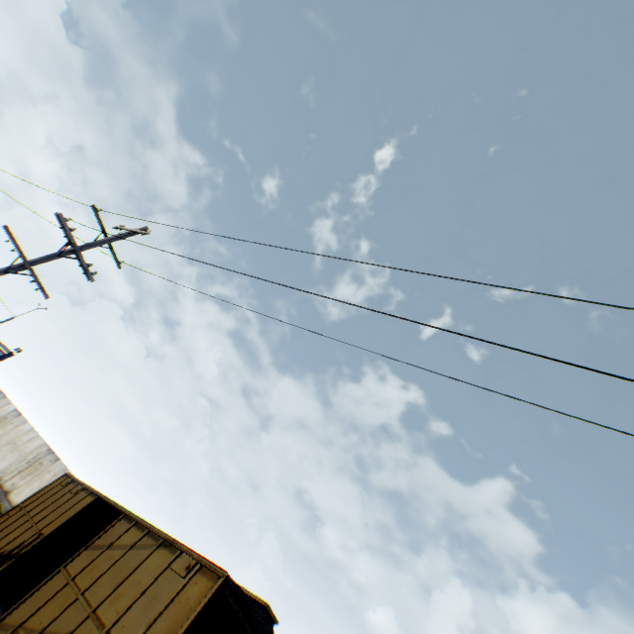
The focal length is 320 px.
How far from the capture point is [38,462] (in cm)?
2111

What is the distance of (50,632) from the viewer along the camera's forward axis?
6195 millimetres

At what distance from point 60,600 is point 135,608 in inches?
97.4

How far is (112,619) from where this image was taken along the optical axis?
232 inches

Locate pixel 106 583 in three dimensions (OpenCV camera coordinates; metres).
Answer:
(-4.53, 5.74, 6.82)

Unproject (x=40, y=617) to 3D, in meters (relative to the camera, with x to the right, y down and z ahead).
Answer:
(-5.82, 6.32, 6.66)

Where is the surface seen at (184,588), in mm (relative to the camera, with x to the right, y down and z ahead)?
(-2462, 5063, 5902)

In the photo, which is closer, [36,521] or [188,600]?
[188,600]

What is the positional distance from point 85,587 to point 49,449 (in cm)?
2050

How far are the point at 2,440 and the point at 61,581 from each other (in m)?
22.9

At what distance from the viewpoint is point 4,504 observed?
18719 millimetres

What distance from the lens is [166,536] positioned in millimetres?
7367

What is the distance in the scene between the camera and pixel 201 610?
17.6 ft

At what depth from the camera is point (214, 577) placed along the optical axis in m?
5.89

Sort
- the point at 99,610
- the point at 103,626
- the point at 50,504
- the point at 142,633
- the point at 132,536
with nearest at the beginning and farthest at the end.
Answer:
the point at 142,633
the point at 103,626
the point at 99,610
the point at 132,536
the point at 50,504

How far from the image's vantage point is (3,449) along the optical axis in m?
22.2

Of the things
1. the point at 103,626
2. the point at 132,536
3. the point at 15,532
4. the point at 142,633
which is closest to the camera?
the point at 142,633

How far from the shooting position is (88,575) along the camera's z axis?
731 cm

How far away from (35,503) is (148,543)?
8747 millimetres

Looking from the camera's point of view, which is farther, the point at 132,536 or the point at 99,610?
the point at 132,536

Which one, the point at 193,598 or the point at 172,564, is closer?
the point at 193,598

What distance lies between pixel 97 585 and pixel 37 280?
27.9 ft

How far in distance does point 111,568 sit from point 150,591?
6.02 ft
